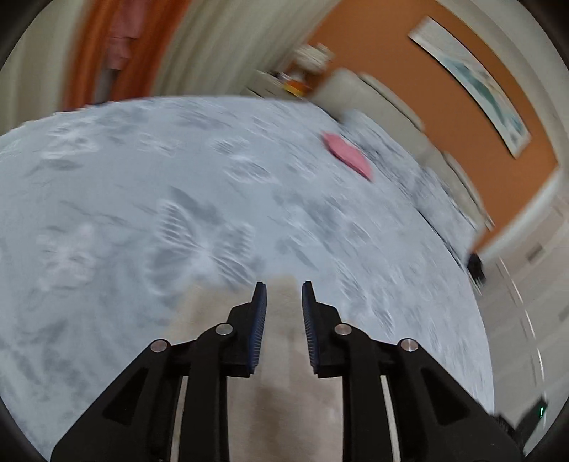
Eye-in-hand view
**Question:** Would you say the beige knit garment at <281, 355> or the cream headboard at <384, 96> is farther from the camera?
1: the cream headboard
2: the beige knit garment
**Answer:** 1

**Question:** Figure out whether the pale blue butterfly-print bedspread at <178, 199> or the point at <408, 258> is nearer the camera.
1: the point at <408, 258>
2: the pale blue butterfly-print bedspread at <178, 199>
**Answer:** 2

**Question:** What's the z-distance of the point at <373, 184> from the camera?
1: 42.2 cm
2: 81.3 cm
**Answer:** 2

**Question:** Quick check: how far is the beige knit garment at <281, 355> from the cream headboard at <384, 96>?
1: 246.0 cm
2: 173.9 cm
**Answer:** 2

